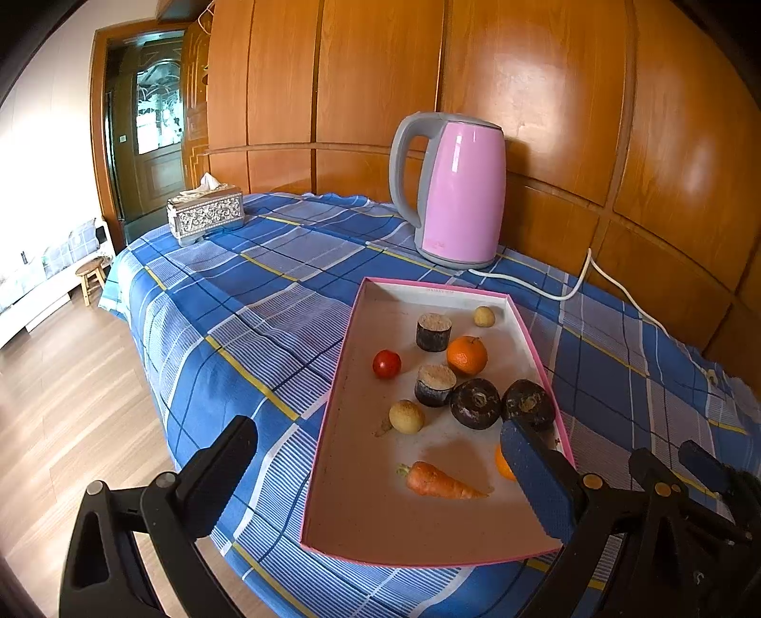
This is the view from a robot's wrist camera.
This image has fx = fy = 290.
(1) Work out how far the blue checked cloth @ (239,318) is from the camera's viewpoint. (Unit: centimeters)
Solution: Approximately 31.6 cm
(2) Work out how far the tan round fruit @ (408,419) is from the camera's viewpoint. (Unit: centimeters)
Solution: Approximately 20.6 cm
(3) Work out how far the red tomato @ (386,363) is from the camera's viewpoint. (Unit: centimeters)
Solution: Approximately 25.0 cm
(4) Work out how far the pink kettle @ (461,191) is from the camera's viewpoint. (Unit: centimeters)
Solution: Approximately 37.2 cm
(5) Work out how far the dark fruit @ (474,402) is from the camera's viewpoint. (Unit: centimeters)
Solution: Approximately 21.7 cm
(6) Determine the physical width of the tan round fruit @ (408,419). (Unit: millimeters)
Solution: Approximately 27 mm
